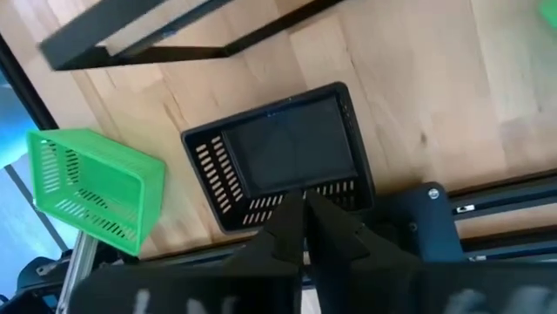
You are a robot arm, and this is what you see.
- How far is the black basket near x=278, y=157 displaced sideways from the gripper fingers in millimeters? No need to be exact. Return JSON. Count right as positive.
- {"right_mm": -11}
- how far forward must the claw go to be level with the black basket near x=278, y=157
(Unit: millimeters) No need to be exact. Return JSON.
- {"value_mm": 183}
